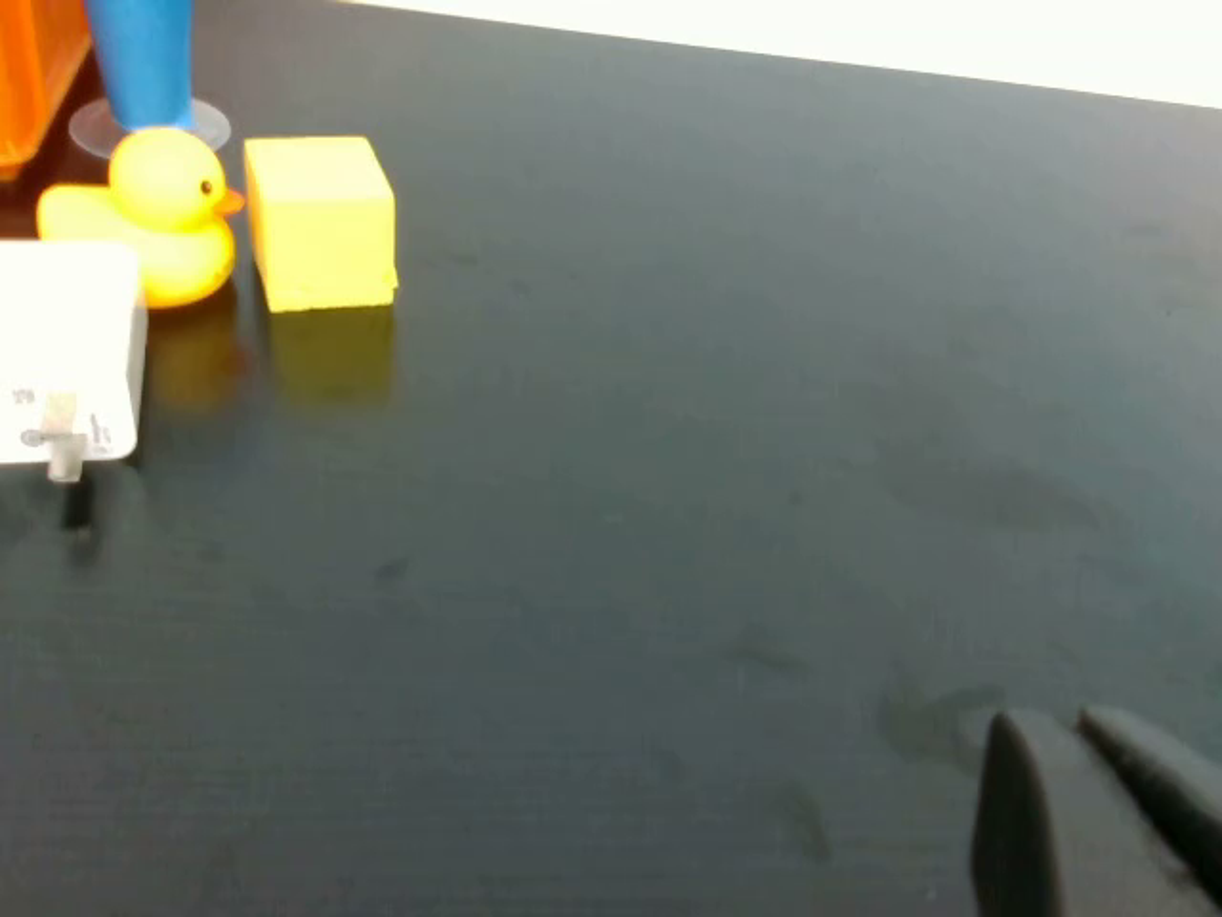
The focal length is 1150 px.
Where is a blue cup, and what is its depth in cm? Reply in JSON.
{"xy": [144, 65], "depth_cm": 38.4}
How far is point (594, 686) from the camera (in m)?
0.256
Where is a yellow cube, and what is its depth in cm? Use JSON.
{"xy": [321, 220], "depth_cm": 33.0}
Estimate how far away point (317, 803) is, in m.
0.225
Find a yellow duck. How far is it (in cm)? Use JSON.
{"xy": [165, 220], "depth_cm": 32.2}
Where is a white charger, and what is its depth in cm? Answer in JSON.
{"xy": [67, 373], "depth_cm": 27.0}
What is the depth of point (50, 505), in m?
0.272
